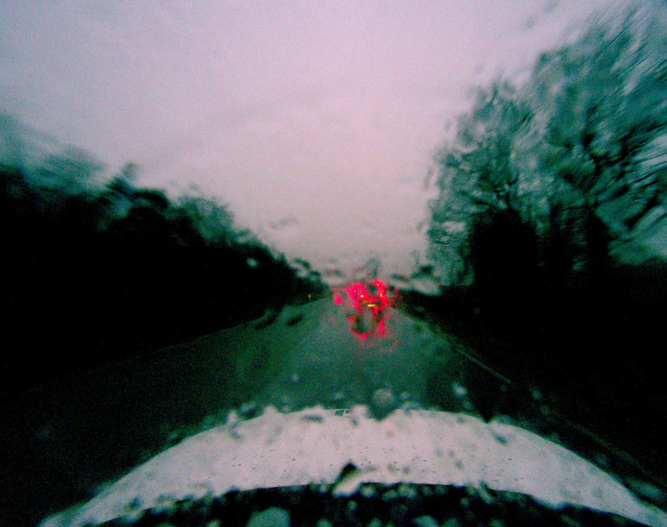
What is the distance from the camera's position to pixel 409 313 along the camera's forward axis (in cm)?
1910

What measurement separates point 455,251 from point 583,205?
35.2 feet

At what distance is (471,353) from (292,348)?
14.5 ft

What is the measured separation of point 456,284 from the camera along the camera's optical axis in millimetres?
27411

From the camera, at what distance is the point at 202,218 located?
22.9 meters

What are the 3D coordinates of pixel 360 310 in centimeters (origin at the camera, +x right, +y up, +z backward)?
(158, -268, -1848)

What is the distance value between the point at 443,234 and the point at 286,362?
867 inches

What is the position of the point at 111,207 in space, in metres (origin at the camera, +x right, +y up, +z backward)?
(-9.26, 2.25, -14.51)

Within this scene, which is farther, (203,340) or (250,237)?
(250,237)

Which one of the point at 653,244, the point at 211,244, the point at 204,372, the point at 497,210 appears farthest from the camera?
the point at 211,244

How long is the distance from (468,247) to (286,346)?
20204 mm

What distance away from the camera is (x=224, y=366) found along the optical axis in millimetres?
6544

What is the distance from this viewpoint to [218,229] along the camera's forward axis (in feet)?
81.5

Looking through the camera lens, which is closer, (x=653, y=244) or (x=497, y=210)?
(x=653, y=244)

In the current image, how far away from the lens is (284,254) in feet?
172

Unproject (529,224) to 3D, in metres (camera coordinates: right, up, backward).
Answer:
(11.99, 2.34, -19.17)

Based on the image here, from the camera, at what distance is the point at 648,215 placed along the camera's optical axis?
16671mm

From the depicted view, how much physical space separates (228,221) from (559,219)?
925 inches

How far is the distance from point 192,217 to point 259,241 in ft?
53.8

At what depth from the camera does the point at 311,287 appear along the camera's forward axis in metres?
40.9

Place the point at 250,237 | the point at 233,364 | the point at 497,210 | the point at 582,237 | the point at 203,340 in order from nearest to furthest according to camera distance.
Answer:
the point at 233,364 < the point at 203,340 < the point at 582,237 < the point at 497,210 < the point at 250,237

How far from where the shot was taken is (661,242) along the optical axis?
10.8 metres

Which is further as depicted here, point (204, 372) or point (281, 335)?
point (281, 335)
